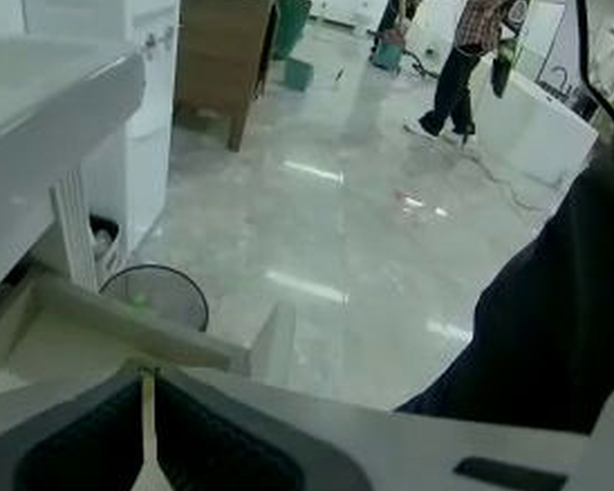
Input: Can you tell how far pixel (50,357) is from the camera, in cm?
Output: The depth is 26.2 cm.
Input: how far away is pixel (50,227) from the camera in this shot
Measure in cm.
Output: It's about 24.2 cm away.
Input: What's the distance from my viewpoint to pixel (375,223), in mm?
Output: It's about 1596 mm away.
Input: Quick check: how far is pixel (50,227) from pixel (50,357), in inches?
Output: Somewhere around 5.4 in.
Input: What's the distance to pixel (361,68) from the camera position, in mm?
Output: 3568 mm.
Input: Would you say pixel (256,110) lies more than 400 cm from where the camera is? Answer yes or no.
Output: No.
